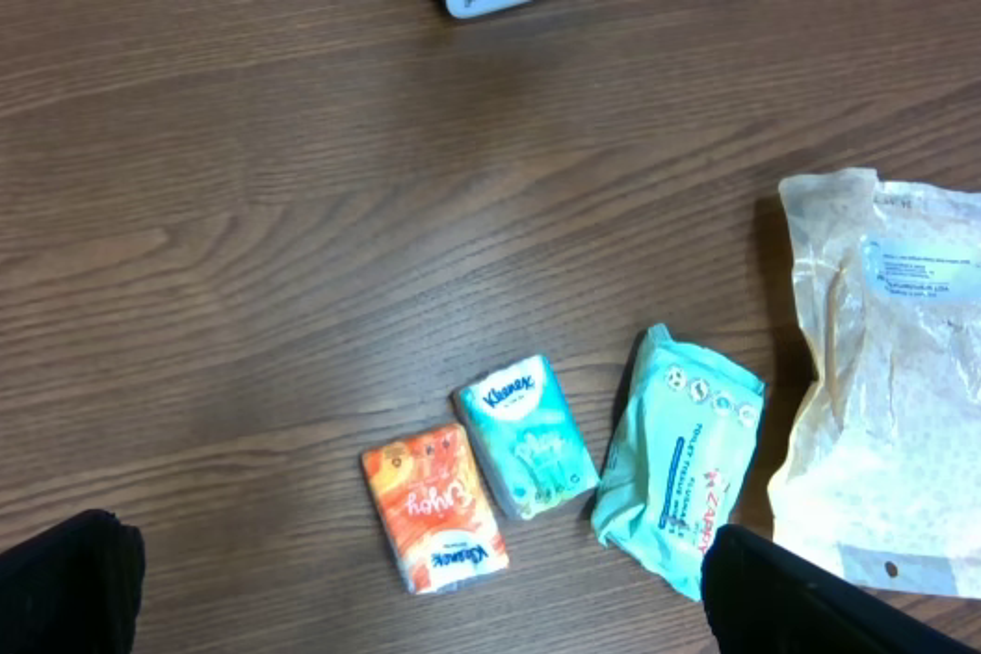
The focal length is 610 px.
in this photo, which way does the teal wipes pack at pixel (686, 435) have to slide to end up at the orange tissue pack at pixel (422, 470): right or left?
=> Left
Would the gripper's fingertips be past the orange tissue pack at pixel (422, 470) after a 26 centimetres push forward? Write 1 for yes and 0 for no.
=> 1
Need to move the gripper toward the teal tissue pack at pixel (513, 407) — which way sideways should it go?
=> Right
